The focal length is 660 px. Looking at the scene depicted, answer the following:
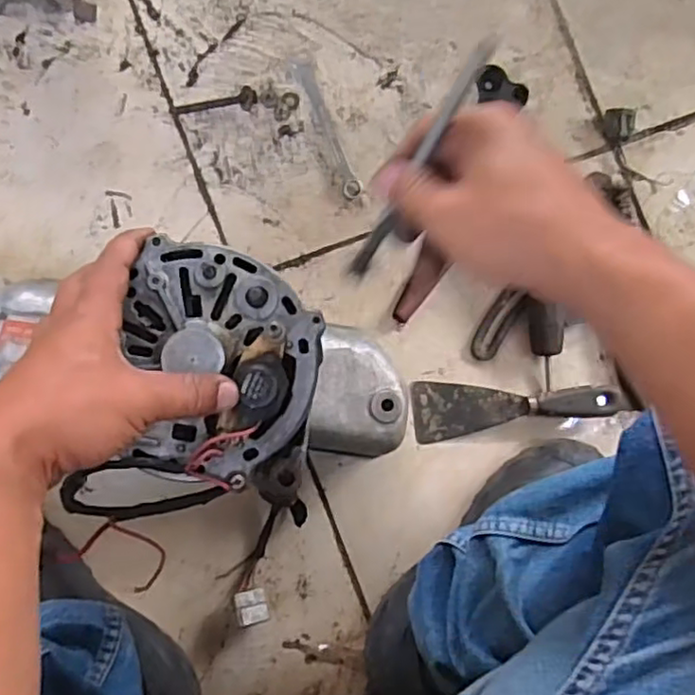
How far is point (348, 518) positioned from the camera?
62.1cm

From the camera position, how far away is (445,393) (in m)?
0.635

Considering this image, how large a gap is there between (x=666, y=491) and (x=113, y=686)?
396 millimetres

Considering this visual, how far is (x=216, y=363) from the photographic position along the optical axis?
36.3 cm

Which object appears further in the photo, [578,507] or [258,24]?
[258,24]

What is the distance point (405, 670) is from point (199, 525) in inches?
8.54

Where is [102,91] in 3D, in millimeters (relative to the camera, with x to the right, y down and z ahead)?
(-228, -239, 613)

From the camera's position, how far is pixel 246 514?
23.65 inches

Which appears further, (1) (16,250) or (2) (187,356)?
(1) (16,250)

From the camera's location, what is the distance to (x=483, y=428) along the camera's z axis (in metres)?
0.637

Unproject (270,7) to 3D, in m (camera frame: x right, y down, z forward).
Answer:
(-0.074, -0.328, 0.635)

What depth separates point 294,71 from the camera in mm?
633

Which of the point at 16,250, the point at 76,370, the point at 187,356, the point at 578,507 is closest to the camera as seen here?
the point at 76,370

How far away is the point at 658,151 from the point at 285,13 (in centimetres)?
40.3

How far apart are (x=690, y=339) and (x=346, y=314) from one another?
413 mm

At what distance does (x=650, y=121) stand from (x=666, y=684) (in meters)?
0.583

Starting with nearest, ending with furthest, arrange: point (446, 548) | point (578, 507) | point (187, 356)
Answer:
point (187, 356) < point (578, 507) < point (446, 548)

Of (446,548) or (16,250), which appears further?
(16,250)

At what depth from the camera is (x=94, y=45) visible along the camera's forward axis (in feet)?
2.007

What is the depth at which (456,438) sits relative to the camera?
63.7 centimetres

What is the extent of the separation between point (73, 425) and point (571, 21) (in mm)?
637

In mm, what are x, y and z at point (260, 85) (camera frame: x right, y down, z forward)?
(-83, -250, 629)

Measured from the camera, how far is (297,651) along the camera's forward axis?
0.609 m
